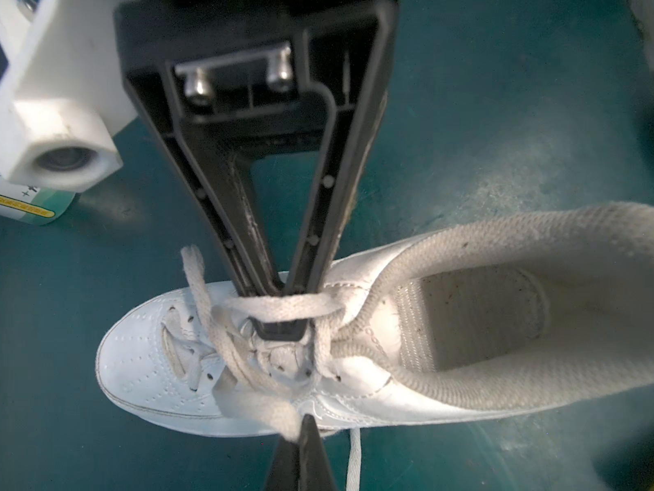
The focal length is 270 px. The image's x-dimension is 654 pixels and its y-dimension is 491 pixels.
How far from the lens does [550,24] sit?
226mm

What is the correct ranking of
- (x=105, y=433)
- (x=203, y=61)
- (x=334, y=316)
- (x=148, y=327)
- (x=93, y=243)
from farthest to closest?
1. (x=93, y=243)
2. (x=105, y=433)
3. (x=148, y=327)
4. (x=334, y=316)
5. (x=203, y=61)

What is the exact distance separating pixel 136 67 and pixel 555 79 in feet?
0.850

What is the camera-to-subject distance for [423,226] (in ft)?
0.672

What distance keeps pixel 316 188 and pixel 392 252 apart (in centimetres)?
5.3

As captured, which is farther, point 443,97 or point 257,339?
point 443,97

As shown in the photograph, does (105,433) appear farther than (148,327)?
Yes

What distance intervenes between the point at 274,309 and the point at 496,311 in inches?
5.42

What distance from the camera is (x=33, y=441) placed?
0.197 meters

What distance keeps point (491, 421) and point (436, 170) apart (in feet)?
0.517

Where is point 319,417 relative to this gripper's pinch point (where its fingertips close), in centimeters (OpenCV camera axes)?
(0.8, 1.4, 3.2)

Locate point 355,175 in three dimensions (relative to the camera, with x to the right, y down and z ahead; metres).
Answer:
(0.007, -0.017, 0.075)

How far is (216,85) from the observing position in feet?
0.219

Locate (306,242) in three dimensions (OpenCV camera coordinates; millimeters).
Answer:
(-7, 0, 82)

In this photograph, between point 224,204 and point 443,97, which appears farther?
point 443,97

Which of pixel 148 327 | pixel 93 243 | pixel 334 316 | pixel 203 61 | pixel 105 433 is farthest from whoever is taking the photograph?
pixel 93 243

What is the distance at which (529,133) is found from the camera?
21.1 cm

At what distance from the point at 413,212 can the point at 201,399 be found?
17.6 cm

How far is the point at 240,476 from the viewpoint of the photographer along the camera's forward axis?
0.586 feet

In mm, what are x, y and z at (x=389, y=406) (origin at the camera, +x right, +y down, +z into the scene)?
(22, 54, 98)

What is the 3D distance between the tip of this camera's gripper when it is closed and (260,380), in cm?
2.4

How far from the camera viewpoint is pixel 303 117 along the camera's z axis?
7.2 centimetres

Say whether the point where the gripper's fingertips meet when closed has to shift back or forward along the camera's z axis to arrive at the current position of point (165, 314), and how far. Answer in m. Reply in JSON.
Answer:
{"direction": "forward", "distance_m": 0.055}

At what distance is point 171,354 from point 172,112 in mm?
117

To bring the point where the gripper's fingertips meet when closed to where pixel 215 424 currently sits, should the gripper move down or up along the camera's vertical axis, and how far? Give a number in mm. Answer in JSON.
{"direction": "down", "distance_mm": 38}

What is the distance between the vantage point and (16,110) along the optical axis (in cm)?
7.8

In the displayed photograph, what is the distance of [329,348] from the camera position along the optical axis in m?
0.091
